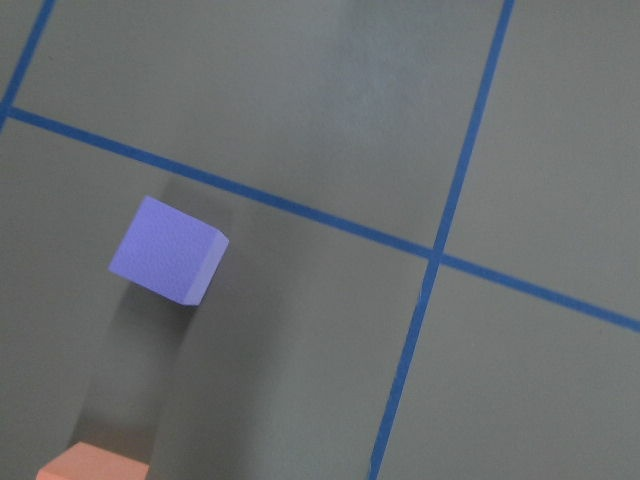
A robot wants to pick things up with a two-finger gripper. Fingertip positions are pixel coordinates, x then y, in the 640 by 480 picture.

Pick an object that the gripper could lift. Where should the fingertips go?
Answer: [[135, 292], [210, 209]]

